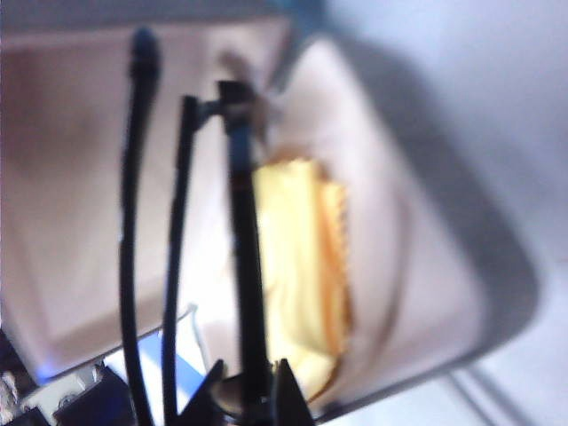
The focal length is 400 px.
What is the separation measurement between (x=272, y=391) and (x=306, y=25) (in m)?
0.084

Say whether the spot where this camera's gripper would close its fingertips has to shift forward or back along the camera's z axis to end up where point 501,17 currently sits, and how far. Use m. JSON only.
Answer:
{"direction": "back", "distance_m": 0.023}

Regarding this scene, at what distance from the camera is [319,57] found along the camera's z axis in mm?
100

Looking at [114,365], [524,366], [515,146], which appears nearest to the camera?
[515,146]

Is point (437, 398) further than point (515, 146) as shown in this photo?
Yes

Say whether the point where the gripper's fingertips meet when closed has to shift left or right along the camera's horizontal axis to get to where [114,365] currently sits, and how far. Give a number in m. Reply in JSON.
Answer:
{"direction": "left", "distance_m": 0.157}

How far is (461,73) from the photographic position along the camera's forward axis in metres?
0.081

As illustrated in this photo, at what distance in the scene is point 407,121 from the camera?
92 millimetres

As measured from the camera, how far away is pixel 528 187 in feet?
0.271

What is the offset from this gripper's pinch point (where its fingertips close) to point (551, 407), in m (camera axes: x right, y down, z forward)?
(0.076, 0.013, 0.007)

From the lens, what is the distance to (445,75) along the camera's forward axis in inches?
3.27

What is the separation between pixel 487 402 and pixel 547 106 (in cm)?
8.5

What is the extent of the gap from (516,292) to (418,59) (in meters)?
0.058

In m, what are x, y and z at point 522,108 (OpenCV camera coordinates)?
(0.044, -0.020, 0.077)

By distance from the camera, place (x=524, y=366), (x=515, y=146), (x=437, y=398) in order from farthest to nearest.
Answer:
(x=437, y=398) → (x=524, y=366) → (x=515, y=146)

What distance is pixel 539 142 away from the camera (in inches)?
3.06

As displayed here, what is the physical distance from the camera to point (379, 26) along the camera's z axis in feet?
0.285

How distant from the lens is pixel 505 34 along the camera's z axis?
0.240 feet

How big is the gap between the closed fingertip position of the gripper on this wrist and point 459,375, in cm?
6.3

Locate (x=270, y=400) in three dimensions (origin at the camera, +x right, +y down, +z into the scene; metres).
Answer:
(-0.004, 0.038, 0.082)

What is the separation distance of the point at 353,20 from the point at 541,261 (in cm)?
6.7

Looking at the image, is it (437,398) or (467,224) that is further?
(437,398)

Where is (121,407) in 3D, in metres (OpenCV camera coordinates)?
(-0.152, 0.177, 0.367)

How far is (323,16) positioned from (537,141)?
0.053 metres

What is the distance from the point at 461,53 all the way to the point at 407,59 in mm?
11

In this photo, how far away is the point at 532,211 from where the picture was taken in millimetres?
84

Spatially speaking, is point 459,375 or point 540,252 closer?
point 540,252
